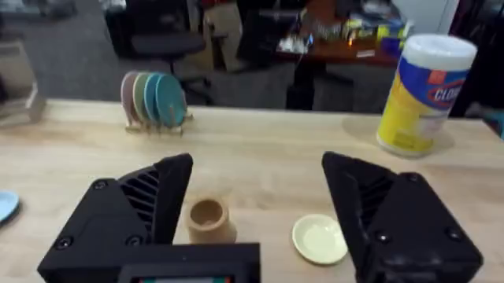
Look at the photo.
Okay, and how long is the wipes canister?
22.9 centimetres
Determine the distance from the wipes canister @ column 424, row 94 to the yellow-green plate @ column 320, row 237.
30.4 centimetres
